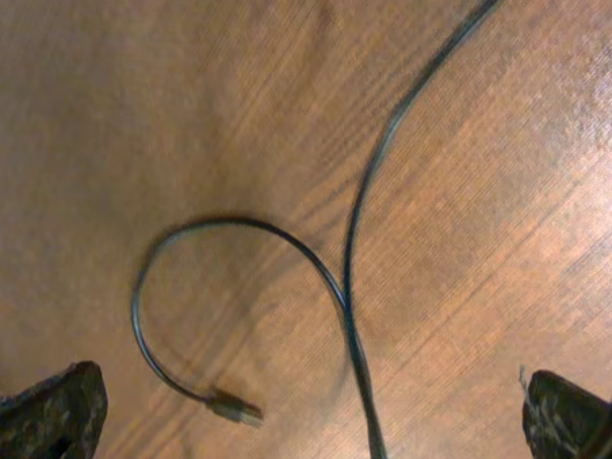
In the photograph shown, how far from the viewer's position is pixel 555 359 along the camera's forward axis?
209 millimetres

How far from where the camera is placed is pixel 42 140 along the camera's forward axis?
0.257 metres

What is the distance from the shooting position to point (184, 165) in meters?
0.237

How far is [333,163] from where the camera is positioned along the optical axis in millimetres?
216

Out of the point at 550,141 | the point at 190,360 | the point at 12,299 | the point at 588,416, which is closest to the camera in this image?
the point at 588,416

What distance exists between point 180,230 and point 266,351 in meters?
0.083

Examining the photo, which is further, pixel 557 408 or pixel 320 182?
pixel 320 182

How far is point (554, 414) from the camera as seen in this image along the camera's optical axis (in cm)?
8.2

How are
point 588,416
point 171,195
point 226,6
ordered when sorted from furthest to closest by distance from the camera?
point 171,195
point 226,6
point 588,416

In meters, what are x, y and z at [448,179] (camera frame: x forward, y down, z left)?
(0.203, -0.023, -0.067)

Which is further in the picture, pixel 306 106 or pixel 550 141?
pixel 306 106

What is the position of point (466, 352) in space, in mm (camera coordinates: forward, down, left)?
(219, 62, -81)

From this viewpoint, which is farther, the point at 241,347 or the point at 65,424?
the point at 241,347

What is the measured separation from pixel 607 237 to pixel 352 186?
11.7 cm

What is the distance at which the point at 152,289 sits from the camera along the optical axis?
0.852 feet

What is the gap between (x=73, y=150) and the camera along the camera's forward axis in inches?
9.95

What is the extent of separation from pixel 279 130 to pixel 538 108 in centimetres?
11.9

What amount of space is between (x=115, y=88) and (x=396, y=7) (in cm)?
15.1

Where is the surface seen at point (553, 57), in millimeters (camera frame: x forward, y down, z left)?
(181, -73, -105)

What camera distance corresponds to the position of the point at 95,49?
0.772ft

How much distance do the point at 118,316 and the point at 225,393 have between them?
0.263 feet

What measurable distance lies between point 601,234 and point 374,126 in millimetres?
113

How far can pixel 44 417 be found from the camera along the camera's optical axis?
7.5 cm
